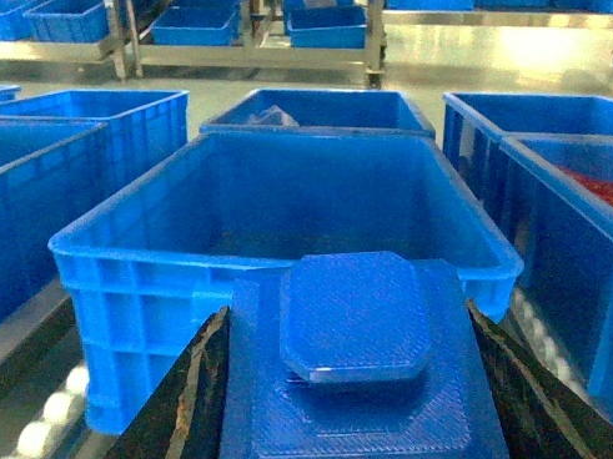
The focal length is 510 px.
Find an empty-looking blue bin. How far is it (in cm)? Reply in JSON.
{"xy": [316, 110], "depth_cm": 114.8}
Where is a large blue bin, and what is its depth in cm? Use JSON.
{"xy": [607, 285], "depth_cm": 42.2}
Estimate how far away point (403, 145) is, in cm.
71.0
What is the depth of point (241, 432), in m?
0.072
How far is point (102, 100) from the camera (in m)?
1.225
